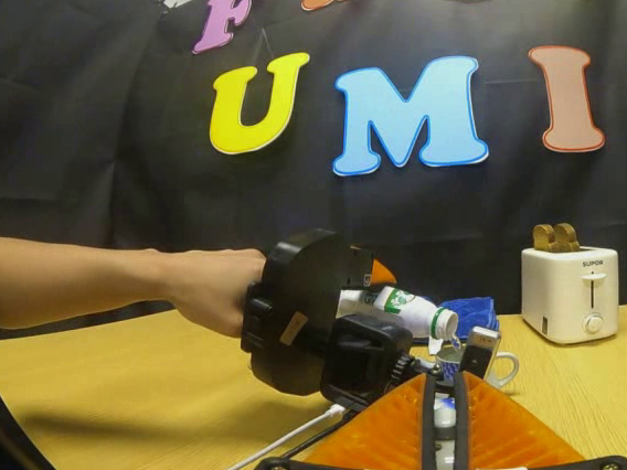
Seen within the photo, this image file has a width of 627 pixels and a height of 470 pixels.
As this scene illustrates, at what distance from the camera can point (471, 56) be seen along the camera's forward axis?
0.70 metres

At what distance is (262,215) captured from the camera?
89.0 centimetres

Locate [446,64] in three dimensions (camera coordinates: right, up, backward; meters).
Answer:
(0.294, 0.480, -0.724)

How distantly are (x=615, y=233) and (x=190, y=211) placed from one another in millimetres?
1078

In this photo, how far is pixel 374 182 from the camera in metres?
0.78

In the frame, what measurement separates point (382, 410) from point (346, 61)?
3.094 feet

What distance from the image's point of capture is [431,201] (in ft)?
2.38

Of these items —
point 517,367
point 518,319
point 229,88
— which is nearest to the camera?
point 517,367

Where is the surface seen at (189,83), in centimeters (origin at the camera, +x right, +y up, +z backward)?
(-46.1, 54.7, -103.6)

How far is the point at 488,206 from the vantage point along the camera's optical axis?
672mm

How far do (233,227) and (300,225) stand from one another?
0.641 feet

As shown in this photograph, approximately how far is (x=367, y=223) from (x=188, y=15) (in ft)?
4.13

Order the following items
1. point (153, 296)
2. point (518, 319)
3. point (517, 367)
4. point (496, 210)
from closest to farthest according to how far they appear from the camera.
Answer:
point (153, 296) → point (517, 367) → point (518, 319) → point (496, 210)

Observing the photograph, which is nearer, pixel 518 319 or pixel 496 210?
pixel 518 319

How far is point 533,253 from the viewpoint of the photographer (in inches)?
20.74

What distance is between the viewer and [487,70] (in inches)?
26.80

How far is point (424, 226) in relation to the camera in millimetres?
732

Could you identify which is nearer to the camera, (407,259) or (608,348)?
(608,348)

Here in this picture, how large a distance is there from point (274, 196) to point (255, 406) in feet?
1.99

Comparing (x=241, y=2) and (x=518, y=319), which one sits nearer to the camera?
(x=518, y=319)

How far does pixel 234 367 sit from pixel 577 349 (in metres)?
0.52

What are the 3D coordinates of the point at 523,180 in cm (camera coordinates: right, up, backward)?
(44.1, 13.5, -64.2)

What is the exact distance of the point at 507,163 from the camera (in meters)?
0.66
